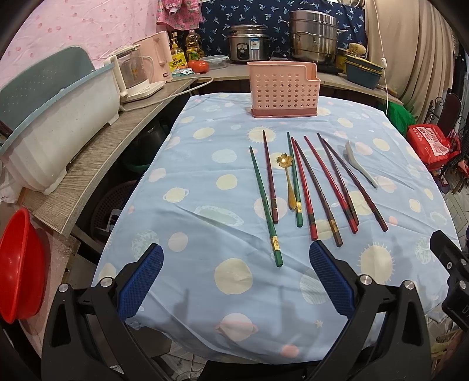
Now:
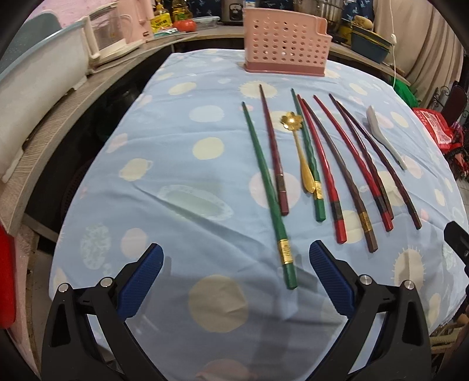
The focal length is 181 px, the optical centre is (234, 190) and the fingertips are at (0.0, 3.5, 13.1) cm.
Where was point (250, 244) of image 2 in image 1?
[254, 239]
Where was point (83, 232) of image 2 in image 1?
[134, 236]
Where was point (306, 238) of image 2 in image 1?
[290, 236]
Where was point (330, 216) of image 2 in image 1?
[307, 223]
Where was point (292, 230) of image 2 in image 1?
[280, 231]
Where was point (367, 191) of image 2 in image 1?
[338, 206]
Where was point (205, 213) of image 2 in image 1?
[226, 222]
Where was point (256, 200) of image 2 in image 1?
[258, 214]
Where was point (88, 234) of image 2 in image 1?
[140, 237]
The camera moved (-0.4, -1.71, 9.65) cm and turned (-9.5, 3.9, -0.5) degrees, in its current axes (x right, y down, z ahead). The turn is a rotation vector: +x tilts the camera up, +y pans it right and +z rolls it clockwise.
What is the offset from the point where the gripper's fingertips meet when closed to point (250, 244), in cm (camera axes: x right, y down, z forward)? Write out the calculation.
Match in image 1: (254, 239)
Lens distortion: small
Corrected for the turn = (254, 239) rotated by (9.5, -3.9, 0.5) degrees = (241, 208)
Disparity in y = 208 - 244 = -36 px
Pixels from centre = 208 - 190 = 18 px
Depth = (focal length * move down - pixels from centre * move ahead) / disparity = (181 * (-1.71) - 18 * 9.65) / (-36) = (-309.51 - 173.7) / (-36) = -483.21 / (-36) = 13.4 cm
Right of the camera: about 1.2 cm
Down from the camera: about 4.2 cm
From the fingertips = (right, down, depth) - fingertips = (1.2, 4.2, 13.4) - (0.0, 3.5, 13.1) = (1.2, 0.7, 0.3) cm
Would closing now pinch that exact spot? yes
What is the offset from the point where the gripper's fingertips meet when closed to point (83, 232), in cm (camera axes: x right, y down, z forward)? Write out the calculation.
Match in image 1: (134, 236)
Lens distortion: too large to triangulate
Depth: about 14.7 cm
Right of the camera: about -17.1 cm
Down from the camera: about 4.8 cm
From the fingertips = (right, down, depth) - fingertips = (-17.1, 4.8, 14.7) - (0.0, 3.5, 13.1) = (-17.1, 1.3, 1.6) cm
Would closing now pinch that exact spot? no
